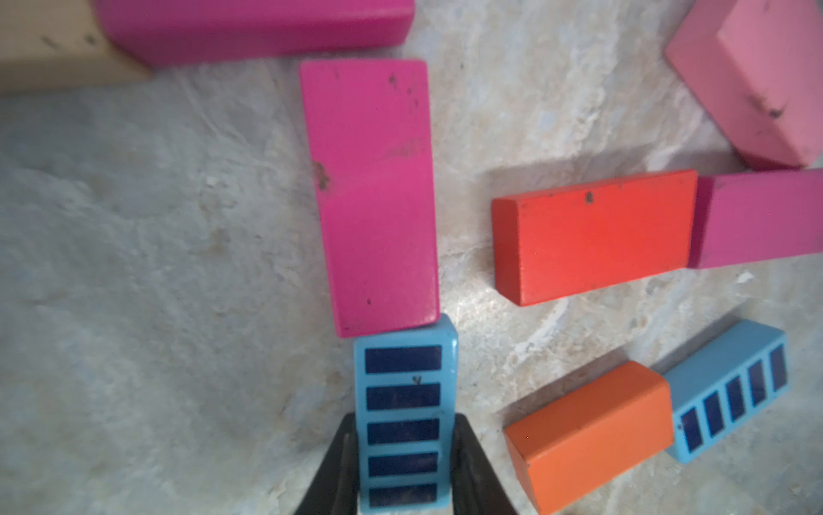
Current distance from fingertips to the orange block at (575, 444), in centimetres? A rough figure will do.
6 centimetres
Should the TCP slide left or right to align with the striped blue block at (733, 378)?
right
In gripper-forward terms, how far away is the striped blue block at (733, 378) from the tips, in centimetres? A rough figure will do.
2 centimetres
